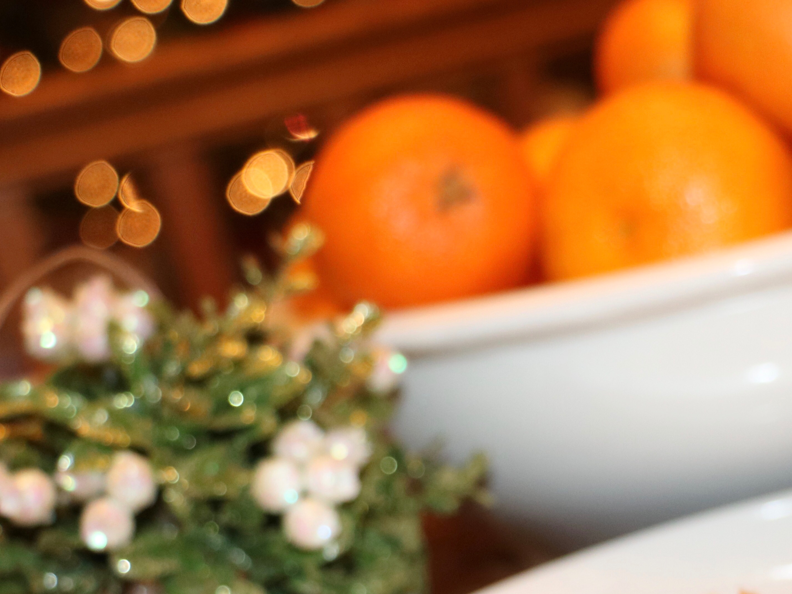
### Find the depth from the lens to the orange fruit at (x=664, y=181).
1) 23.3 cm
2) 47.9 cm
2

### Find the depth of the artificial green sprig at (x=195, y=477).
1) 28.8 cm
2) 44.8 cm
2

